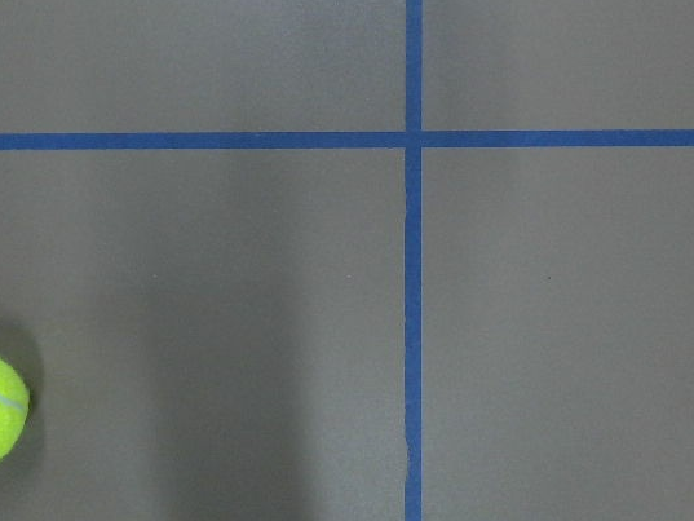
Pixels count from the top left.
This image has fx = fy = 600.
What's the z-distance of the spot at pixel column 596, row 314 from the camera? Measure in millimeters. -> Around 365 mm.
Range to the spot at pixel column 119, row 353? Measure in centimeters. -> About 36.8 cm from the camera.
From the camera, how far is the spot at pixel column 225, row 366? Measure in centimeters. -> 36.8 cm or so.
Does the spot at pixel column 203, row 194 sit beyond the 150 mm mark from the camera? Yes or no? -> Yes.
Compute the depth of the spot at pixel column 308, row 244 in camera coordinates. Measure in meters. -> Somewhere near 0.366 m.
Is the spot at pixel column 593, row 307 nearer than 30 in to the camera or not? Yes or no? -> Yes.
